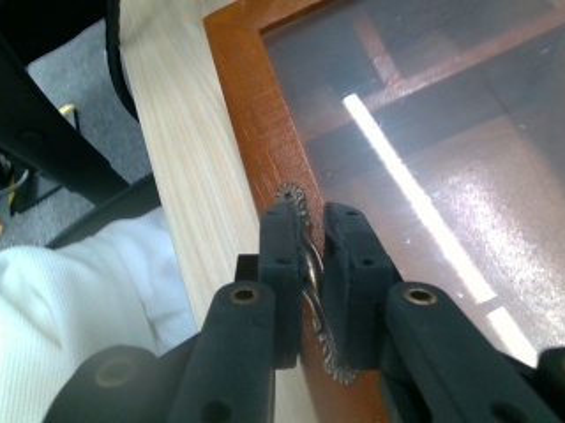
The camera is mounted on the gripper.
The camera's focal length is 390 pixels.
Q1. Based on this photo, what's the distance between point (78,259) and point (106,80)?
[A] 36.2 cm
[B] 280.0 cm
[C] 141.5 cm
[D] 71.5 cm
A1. C

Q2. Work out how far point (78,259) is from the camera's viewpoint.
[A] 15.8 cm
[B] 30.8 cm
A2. B

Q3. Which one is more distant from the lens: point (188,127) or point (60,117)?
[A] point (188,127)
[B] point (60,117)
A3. B

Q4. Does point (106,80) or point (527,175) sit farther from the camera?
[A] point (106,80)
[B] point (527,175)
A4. A

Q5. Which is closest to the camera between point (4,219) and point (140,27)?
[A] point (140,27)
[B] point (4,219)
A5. A

